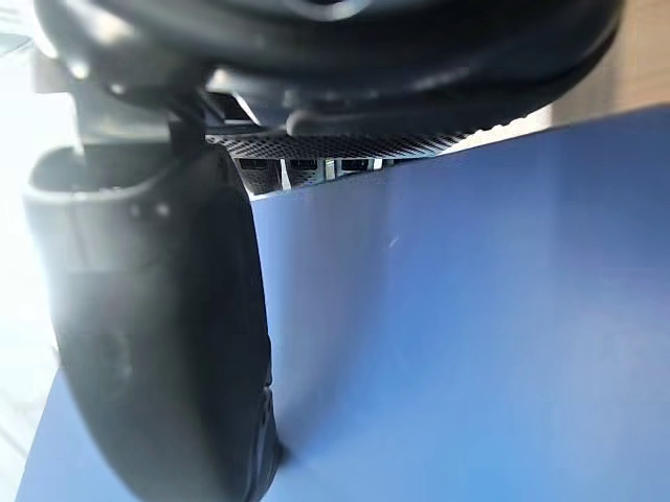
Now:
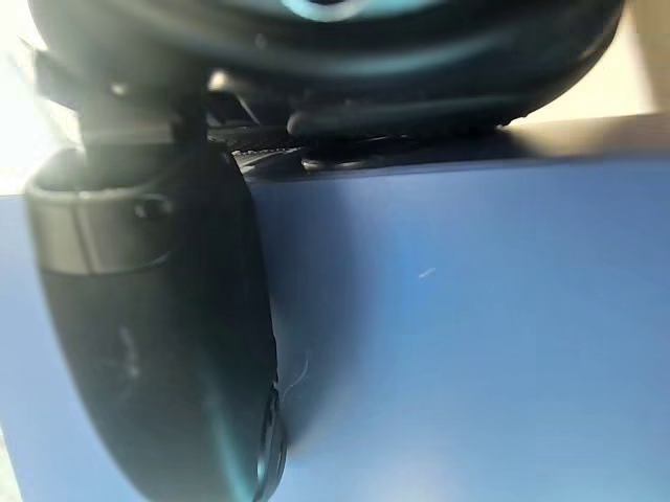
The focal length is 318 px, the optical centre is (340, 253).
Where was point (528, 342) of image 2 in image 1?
out of view
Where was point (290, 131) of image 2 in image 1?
on the gripper
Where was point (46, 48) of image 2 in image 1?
moved
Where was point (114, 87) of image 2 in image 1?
moved
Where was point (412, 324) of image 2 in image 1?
out of view
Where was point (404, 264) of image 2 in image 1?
out of view
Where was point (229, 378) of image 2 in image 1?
on the gripper
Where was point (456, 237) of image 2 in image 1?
out of view
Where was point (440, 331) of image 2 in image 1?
out of view
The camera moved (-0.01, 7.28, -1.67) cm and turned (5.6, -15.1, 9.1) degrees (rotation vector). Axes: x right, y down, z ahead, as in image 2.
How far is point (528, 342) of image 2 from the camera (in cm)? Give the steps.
Same point in image 1: out of view, so can't triangulate
Depth by eye ~ 7.9 cm
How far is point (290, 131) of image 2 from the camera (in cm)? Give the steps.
Same point in image 1: it moves with the camera, so can't triangulate
Depth by eye ~ 7.9 cm
